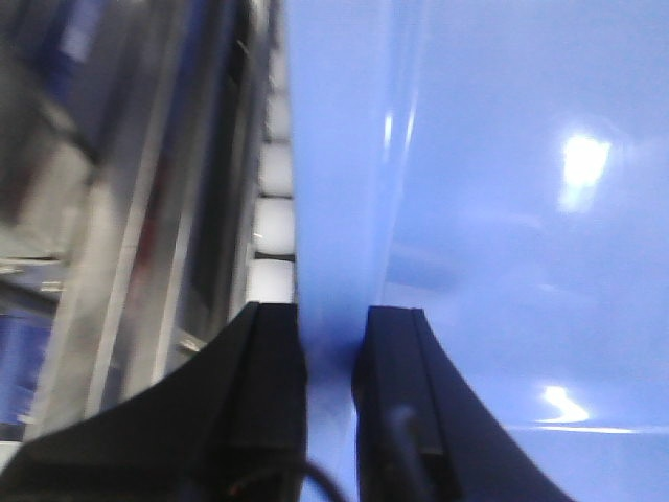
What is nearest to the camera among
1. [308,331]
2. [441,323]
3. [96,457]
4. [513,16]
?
[96,457]

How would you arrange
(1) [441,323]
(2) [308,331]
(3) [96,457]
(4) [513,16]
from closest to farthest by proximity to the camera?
(3) [96,457] < (2) [308,331] < (4) [513,16] < (1) [441,323]

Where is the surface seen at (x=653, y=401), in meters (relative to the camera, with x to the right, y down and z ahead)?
(0.145, 0.076, 0.229)

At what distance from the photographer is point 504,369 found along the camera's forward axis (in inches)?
9.05

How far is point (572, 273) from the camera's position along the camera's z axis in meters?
0.194

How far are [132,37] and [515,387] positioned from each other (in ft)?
0.925

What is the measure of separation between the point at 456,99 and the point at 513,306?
9.0 cm

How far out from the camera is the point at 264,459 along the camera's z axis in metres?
0.073

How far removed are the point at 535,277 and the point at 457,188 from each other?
1.90 inches

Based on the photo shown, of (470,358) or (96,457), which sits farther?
(470,358)

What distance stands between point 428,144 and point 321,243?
0.099m

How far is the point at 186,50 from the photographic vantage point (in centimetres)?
32.1

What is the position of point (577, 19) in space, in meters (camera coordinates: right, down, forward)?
(0.073, -0.059, 0.149)

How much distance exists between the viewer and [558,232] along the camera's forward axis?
0.610 ft

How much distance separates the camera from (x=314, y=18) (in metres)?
0.072

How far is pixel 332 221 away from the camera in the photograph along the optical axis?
0.296ft

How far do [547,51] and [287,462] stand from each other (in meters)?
0.137

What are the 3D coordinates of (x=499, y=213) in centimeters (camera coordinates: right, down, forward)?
(6.3, -0.5, 18.7)

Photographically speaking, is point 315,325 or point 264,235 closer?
point 315,325

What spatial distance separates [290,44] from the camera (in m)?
0.077

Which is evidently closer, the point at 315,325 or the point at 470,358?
the point at 315,325

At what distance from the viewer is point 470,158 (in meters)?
0.179
